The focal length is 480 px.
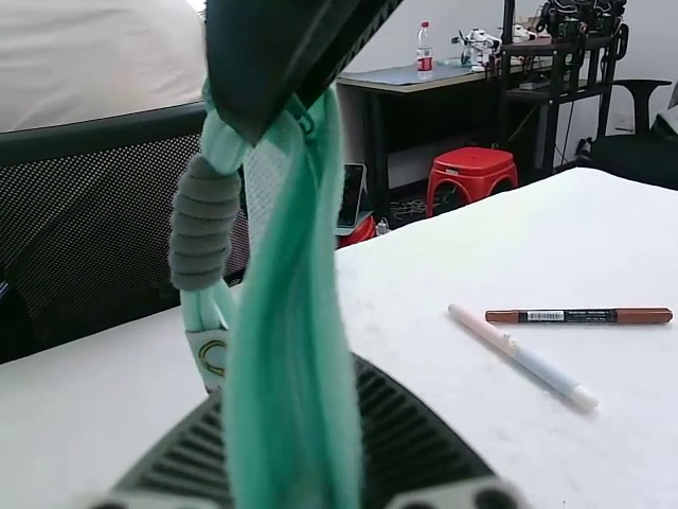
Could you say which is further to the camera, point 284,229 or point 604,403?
point 604,403

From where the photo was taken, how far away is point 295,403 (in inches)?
3.63

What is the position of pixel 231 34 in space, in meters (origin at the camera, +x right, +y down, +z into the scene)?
(-0.018, -0.039, 0.089)

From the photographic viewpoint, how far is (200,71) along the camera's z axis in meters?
0.65

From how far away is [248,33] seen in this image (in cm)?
8.7

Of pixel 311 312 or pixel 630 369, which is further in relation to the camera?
pixel 630 369

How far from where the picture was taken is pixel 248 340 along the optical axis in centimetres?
9.2

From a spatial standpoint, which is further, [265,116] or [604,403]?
[604,403]

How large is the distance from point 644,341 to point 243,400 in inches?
17.19

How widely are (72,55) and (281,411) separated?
2.032ft

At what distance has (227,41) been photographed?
90 millimetres

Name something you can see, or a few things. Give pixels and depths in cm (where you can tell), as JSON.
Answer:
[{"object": "white pen", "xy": [519, 355], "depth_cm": 40.7}, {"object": "mesh chair", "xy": [86, 244]}, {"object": "red stool", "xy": [471, 171]}]

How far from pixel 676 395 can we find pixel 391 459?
38.1 cm

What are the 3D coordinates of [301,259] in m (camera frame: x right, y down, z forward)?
(-0.006, 0.002, 0.096)

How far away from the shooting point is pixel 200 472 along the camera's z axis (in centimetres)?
8.2

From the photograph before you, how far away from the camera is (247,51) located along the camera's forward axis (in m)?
0.09

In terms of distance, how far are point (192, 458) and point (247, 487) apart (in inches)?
0.43

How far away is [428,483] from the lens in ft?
0.26
